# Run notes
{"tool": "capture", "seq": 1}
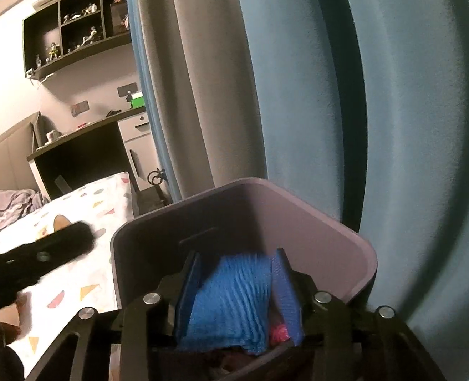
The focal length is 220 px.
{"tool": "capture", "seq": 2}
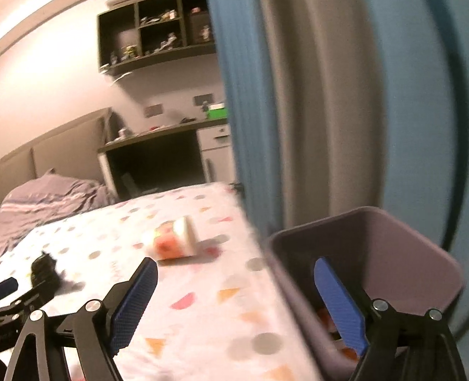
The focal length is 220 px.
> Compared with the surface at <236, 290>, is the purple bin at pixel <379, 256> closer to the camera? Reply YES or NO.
NO
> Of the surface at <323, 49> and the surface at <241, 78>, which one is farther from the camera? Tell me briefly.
The surface at <241, 78>, it's more distant.
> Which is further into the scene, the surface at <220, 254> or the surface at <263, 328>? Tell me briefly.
The surface at <220, 254>, it's more distant.
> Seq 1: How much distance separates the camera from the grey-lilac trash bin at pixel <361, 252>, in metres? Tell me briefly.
Maybe 0.190 metres.
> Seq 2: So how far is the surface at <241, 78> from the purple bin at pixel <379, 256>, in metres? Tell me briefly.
They're about 0.823 metres apart.
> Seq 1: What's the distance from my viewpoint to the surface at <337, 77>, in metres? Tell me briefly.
0.176 metres.
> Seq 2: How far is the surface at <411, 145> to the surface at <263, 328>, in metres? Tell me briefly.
It comes to 0.325 metres.
